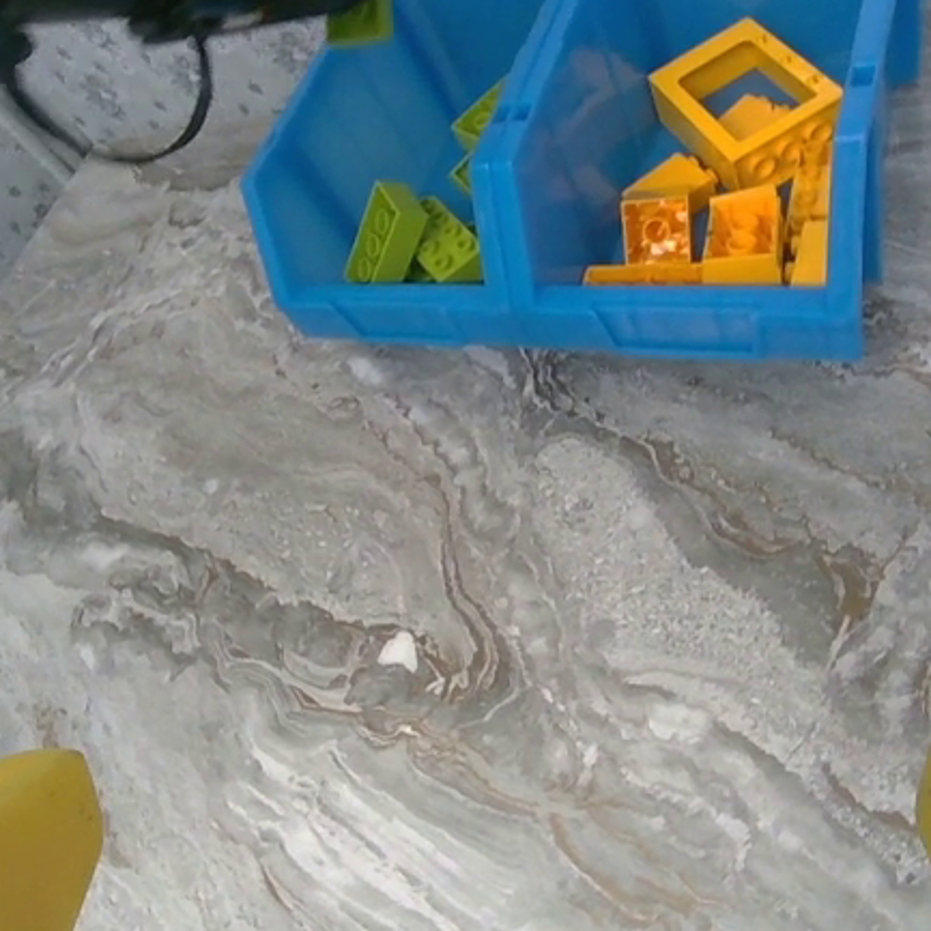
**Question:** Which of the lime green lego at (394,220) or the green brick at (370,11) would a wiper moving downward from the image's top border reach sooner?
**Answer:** the green brick

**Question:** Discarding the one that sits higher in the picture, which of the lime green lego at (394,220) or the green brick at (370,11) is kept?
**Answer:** the lime green lego

